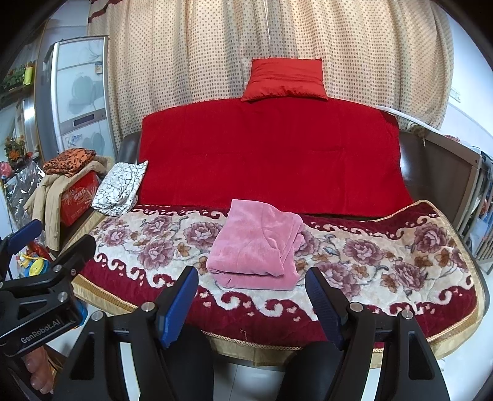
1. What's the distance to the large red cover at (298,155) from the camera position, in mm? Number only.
732
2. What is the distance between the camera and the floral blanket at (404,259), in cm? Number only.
45.1
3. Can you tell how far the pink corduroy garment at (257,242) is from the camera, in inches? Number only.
17.1
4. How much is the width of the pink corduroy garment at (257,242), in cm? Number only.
20.1
